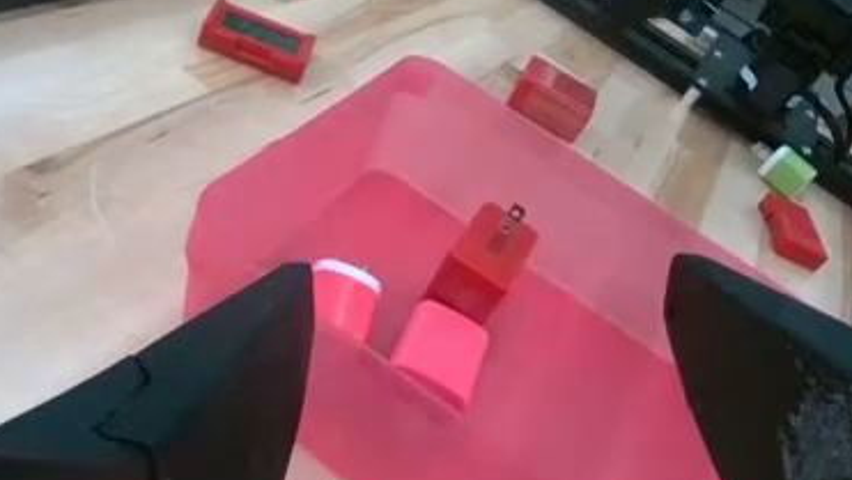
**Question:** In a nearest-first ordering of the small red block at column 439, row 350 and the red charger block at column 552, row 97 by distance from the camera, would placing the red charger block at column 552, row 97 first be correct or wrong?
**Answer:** Wrong.

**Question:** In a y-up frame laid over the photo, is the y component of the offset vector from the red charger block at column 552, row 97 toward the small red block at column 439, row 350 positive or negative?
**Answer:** Negative.

